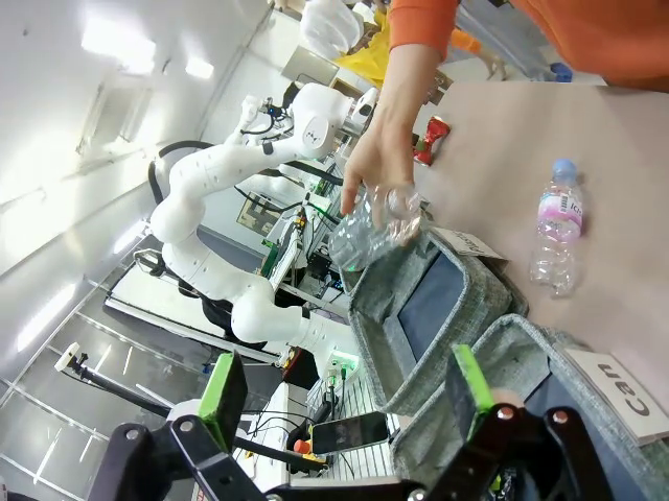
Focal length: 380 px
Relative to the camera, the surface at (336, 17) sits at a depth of 207 centimeters.
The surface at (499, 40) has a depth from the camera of 169 centimeters.
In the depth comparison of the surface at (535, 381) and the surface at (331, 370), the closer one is the surface at (535, 381).
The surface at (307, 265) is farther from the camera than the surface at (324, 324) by 163 centimeters.
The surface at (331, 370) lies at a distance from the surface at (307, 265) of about 171 centimeters.
